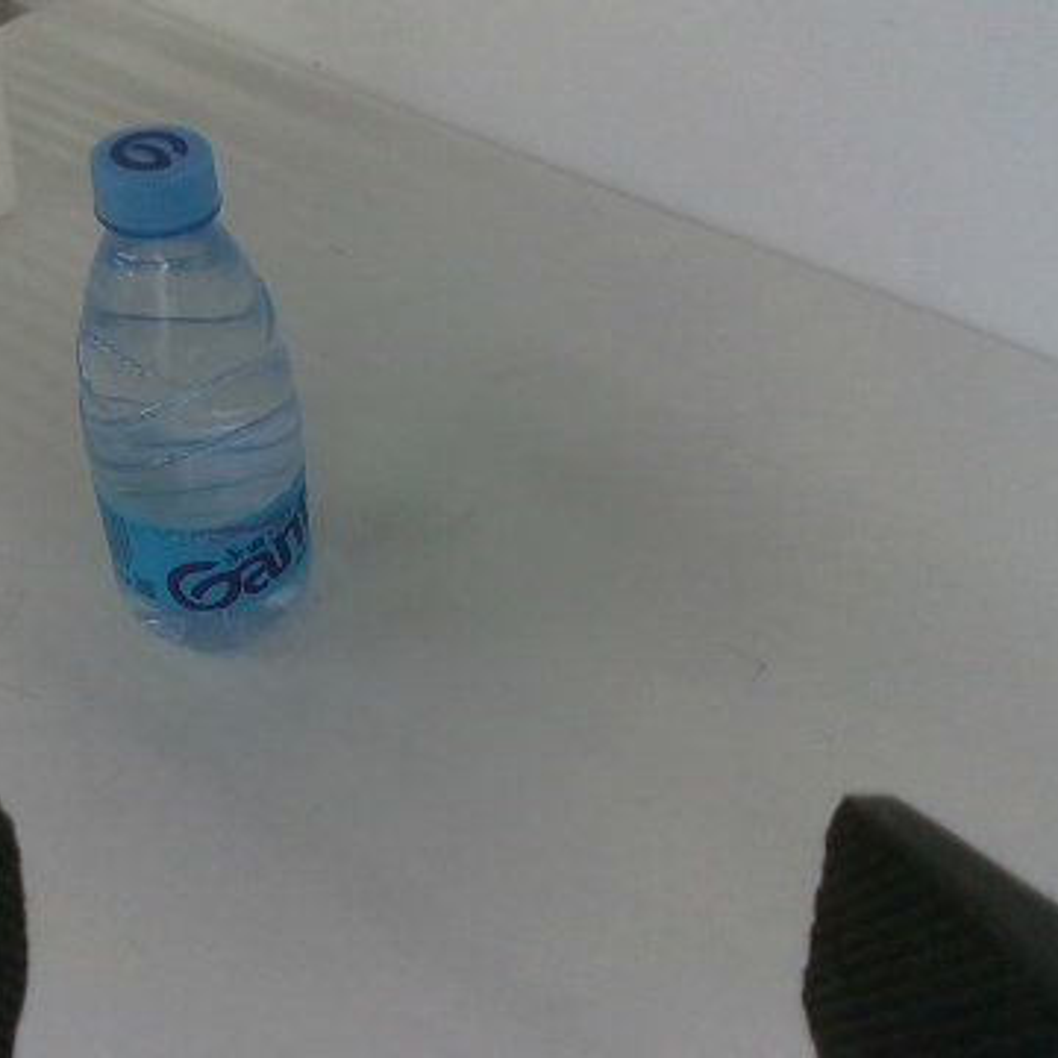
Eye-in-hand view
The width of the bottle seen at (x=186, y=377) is fifty-nine millimetres.
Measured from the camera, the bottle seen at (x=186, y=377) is three hundred fifty-two millimetres away.
